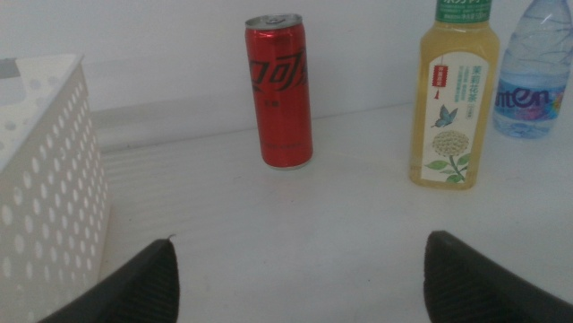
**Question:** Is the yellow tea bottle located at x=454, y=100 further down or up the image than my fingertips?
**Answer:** up

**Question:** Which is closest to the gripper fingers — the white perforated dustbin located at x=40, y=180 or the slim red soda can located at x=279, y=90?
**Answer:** white perforated dustbin

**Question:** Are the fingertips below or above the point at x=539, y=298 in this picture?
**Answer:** above

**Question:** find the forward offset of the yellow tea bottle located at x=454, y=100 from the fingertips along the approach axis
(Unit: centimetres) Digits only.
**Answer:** 22.3

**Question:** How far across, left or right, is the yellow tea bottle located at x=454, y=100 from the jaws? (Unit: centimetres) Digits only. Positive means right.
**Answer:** 13.2

